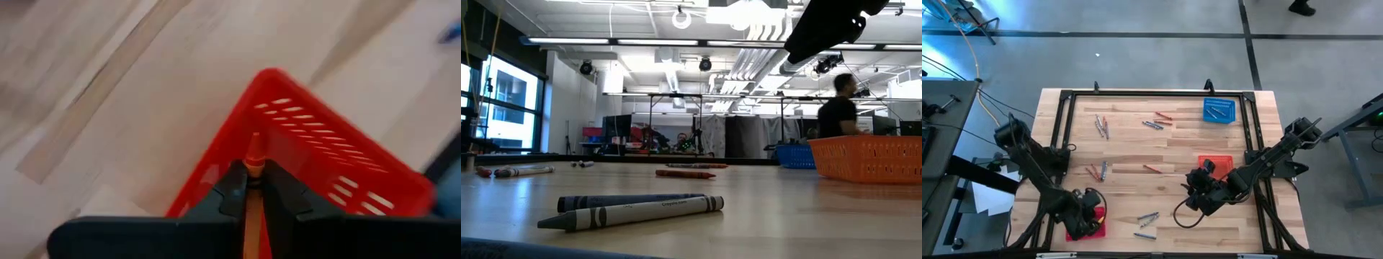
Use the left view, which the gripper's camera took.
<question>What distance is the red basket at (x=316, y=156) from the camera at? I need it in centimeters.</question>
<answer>16.3 centimeters.</answer>
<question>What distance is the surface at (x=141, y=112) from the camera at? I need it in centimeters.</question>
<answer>14.2 centimeters.</answer>
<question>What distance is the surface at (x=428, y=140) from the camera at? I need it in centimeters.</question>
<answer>18.6 centimeters.</answer>
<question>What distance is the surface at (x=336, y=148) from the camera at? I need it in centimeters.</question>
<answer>13.8 centimeters.</answer>
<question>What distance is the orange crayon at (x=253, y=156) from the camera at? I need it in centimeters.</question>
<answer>9.9 centimeters.</answer>
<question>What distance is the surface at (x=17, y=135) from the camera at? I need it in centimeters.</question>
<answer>13.2 centimeters.</answer>
